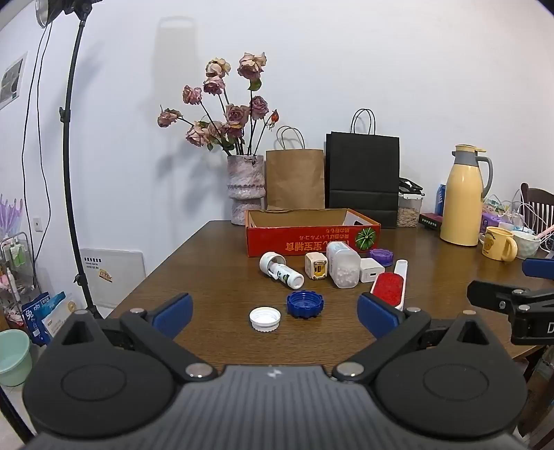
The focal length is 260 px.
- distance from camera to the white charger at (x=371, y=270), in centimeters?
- 45.5 cm.
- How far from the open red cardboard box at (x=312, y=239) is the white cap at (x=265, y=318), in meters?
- 0.300 m.
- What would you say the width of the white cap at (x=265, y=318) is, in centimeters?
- 4.1 cm.
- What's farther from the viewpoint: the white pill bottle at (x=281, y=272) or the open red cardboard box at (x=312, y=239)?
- The open red cardboard box.
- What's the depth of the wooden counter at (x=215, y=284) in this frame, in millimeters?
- 460 mm.
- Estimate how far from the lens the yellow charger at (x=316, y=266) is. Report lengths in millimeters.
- 470 mm.
